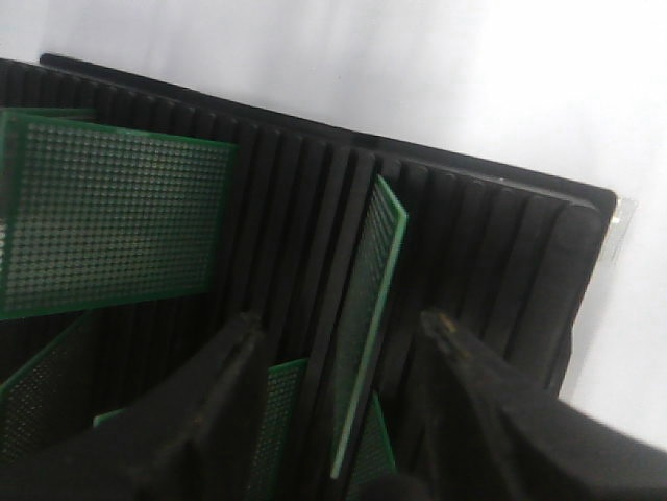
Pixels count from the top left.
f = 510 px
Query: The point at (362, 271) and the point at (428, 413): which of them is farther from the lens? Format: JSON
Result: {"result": "point at (362, 271)"}
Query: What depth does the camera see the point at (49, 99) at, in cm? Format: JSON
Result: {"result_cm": 22.3}
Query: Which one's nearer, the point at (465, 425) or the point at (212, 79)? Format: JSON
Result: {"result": "point at (465, 425)"}
